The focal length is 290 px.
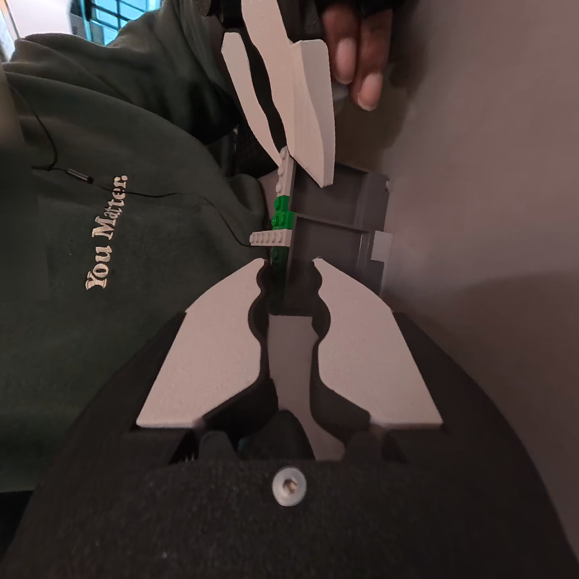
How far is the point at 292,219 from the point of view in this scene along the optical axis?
0.134 meters

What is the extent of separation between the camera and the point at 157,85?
346 millimetres

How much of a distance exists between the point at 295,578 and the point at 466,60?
18.4 cm

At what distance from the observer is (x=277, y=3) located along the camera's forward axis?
102 mm

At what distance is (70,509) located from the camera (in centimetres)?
5.1

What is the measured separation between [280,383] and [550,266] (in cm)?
22.0

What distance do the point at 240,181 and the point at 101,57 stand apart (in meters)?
0.197

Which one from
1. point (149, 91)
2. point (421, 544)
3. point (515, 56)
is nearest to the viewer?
point (421, 544)

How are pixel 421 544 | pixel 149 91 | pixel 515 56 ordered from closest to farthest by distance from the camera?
pixel 421 544 → pixel 515 56 → pixel 149 91

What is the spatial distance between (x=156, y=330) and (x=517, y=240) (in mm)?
264

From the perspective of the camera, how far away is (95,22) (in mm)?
4391

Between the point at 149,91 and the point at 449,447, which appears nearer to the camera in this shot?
the point at 449,447

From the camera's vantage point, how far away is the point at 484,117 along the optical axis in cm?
11.9

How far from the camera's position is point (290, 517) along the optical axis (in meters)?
0.047

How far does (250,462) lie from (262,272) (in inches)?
2.89

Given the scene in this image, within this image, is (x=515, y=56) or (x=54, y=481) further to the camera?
(x=515, y=56)

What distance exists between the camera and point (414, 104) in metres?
0.152

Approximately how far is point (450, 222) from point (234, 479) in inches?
5.10

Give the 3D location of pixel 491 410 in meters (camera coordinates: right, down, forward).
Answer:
(0.046, 0.027, 0.066)

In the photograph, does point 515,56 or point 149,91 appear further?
point 149,91

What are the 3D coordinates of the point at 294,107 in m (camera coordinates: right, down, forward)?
(0.002, -0.075, 0.118)

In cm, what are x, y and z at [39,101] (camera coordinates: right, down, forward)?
(-24.0, -18.1, 27.4)

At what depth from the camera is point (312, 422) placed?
0.216 m
